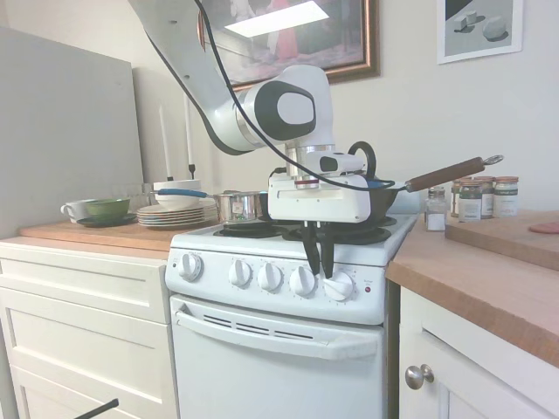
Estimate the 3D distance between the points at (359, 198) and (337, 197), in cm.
3.7
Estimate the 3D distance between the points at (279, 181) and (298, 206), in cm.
6.1
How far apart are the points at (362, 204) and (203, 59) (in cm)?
33.0
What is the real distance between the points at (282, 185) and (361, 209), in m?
0.160
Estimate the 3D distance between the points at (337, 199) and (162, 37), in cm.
33.9
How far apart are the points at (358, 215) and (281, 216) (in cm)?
16.0
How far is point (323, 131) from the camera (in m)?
0.556
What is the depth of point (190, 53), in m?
0.510
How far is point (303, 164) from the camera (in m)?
0.555
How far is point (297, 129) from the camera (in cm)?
50.0
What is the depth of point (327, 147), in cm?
55.8
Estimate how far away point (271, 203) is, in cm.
65.0
